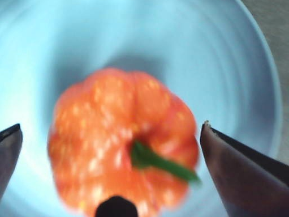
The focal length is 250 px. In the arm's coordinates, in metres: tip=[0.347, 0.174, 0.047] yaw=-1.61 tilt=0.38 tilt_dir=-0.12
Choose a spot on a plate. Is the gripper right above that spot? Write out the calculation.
Plate: at (96, 14)
Going straight down, the gripper lands at: (112, 130)
Error right in the picture ~ -0.011 m
Error up in the picture ~ 0.070 m
Picture right, in the arm's axes = (cos(yaw), sin(yaw)) = (cos(-1.61), sin(-1.61)) = (-0.039, -0.999)
Picture up, in the arm's axes = (-sin(yaw), cos(yaw)) = (0.999, -0.039)
Move = error right * picture right + error up * picture up = -0.011 * (-0.039, -0.999) + 0.070 * (0.999, -0.039) = (0.070, 0.008) m
Goal = tip + move = (0.347, 0.174) + (0.070, 0.008) = (0.417, 0.182) m
Distance to move = sqrt(0.070**2 + 0.008**2) = 0.070 m
Lined up (within 0.02 m)? 0.070 >= 0.02, so no
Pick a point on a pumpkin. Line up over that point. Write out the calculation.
Pumpkin: at (121, 139)
Going straight down, the gripper lands at: (112, 130)
Error right in the picture ~ 0.003 m
Error up in the picture ~ 0.000 m
Picture right, in the arm's axes = (cos(yaw), sin(yaw)) = (cos(-1.61), sin(-1.61)) = (-0.039, -0.999)
Picture up, in the arm's axes = (-sin(yaw), cos(yaw)) = (0.999, -0.039)
Move = error right * picture right + error up * picture up = 0.003 * (-0.039, -0.999) + 0.000 * (0.999, -0.039) = (0.000, -0.003) m
Goal = tip + move = (0.347, 0.174) + (0.000, -0.003) = (0.347, 0.171) m
Distance to move = sqrt(0.000**2 + (-0.003)**2) = 0.003 m
Lined up already (within 0.02 m)? 0.003 < 0.02, so yes
